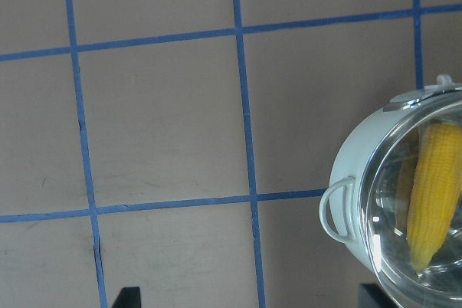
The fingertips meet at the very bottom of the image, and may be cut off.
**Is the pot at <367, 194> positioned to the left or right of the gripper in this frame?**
right

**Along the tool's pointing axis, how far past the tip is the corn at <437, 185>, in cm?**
25

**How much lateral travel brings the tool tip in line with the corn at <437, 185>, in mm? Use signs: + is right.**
239

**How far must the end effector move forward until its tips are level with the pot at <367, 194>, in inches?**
8

